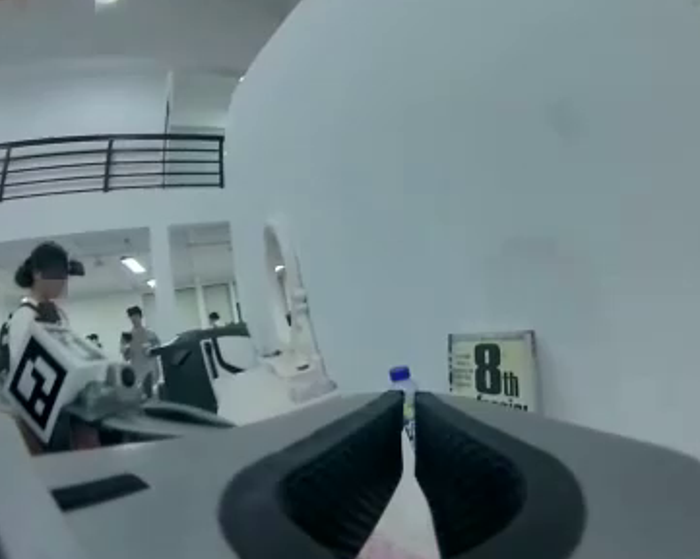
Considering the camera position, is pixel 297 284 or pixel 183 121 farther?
pixel 183 121

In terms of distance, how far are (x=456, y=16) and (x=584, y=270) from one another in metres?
0.562

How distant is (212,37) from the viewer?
339.2 centimetres

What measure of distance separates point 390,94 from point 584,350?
709 mm

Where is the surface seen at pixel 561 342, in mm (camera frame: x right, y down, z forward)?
(325, 108, 379)

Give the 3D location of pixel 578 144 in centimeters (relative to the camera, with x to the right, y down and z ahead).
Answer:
(32.2, -19.0, 30.5)

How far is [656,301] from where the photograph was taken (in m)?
0.250

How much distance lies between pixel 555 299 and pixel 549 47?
40.9cm

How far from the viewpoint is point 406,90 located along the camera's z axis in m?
0.598

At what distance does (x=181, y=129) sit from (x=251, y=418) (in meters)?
5.060

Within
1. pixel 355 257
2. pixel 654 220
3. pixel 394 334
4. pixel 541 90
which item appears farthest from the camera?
pixel 355 257

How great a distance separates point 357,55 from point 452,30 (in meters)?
0.405

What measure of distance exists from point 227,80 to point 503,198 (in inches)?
205.09

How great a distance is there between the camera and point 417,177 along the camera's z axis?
60.9 centimetres

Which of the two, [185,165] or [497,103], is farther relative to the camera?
[185,165]

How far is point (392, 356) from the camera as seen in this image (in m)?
0.790

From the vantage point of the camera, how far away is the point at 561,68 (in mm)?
294

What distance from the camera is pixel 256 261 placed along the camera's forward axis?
6.930ft

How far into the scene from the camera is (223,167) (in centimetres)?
366.3

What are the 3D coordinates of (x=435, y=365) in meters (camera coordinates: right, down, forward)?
(0.191, 0.203, 0.644)

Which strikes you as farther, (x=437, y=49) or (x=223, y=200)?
(x=223, y=200)

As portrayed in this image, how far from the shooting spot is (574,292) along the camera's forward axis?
0.351m

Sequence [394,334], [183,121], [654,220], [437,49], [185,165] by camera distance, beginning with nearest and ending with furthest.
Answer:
[654,220], [437,49], [394,334], [185,165], [183,121]
